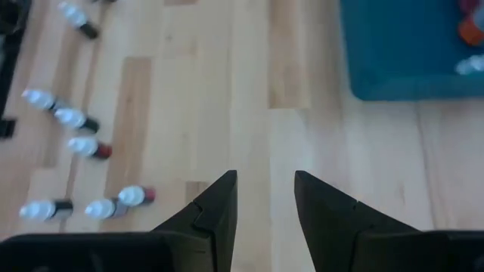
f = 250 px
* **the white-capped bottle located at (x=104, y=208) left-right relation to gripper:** Left.
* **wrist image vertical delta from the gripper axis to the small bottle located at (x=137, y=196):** Down by 7.3 centimeters.
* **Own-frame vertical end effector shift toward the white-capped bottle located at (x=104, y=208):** Down.
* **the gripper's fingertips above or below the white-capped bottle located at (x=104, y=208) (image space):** Above.
